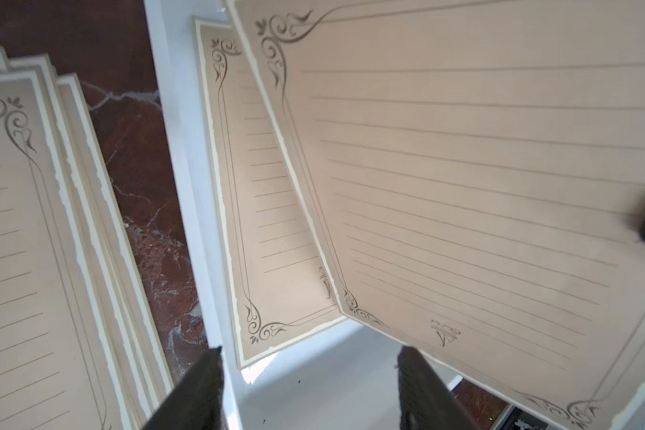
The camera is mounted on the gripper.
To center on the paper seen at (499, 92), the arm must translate right.
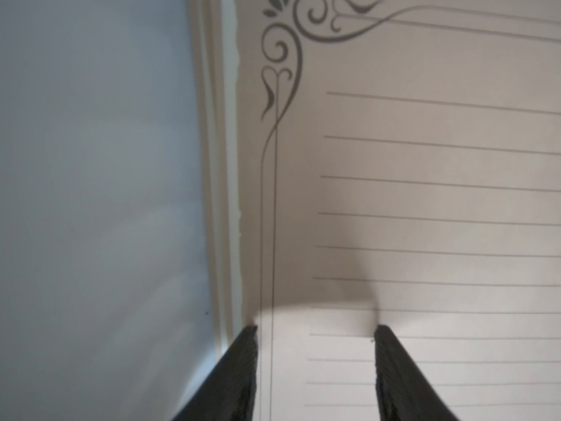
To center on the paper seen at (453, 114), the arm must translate right.
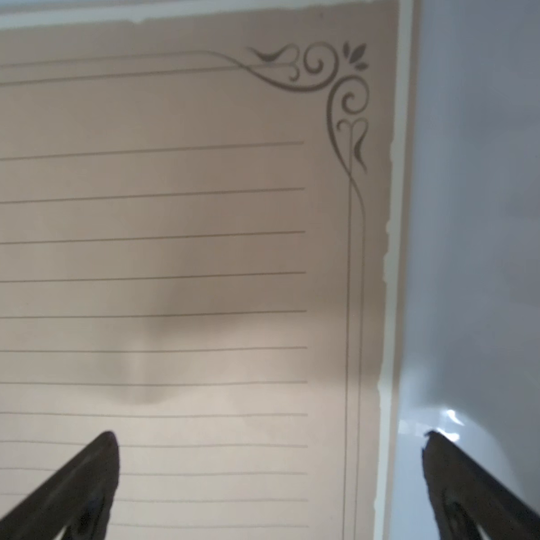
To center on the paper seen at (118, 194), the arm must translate left.
